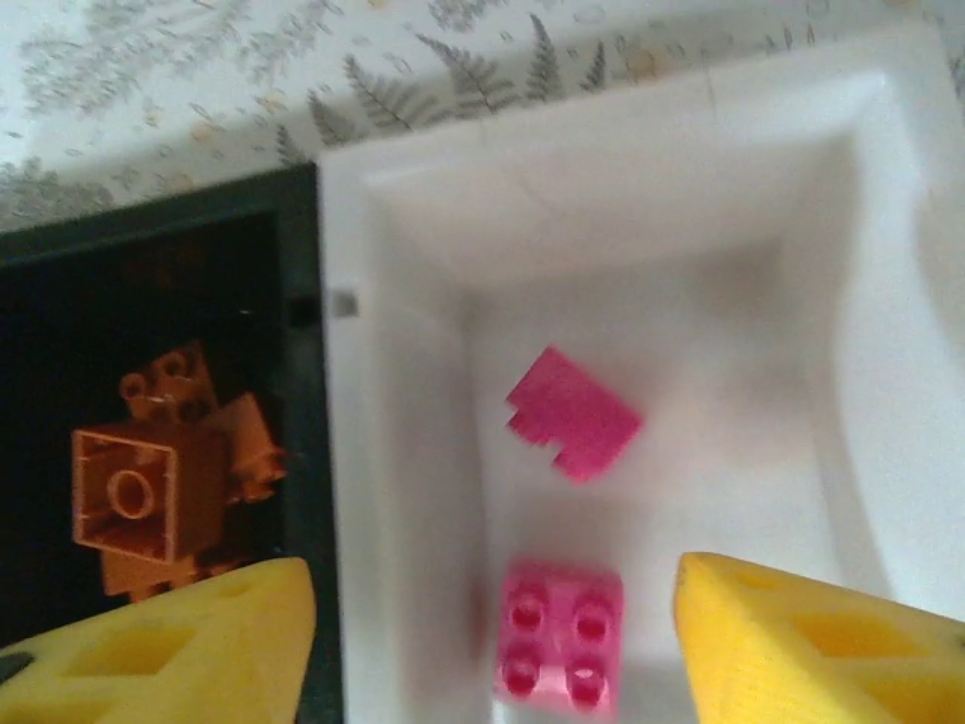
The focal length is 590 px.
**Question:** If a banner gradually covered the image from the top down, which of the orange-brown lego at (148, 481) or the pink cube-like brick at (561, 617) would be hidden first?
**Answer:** The orange-brown lego.

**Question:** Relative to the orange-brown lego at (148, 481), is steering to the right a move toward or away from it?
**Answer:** Away from.

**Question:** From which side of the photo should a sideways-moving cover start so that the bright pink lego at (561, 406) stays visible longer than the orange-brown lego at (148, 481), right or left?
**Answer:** Left.

